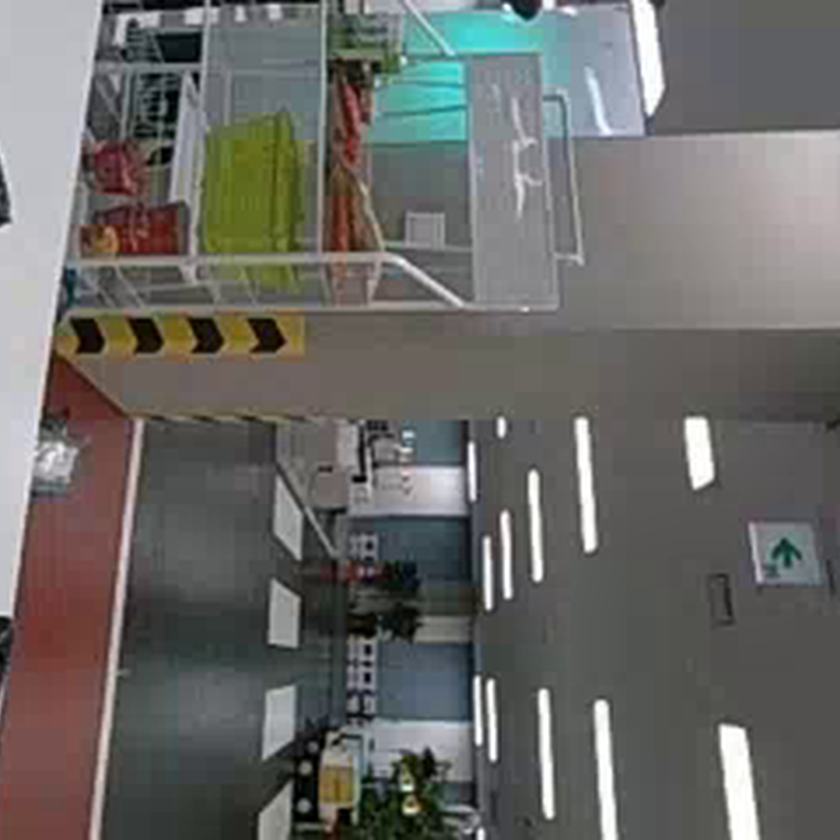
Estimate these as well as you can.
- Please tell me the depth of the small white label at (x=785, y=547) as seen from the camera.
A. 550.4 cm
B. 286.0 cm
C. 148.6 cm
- B.
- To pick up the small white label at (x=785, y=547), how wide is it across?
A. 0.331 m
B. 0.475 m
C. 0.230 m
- C.
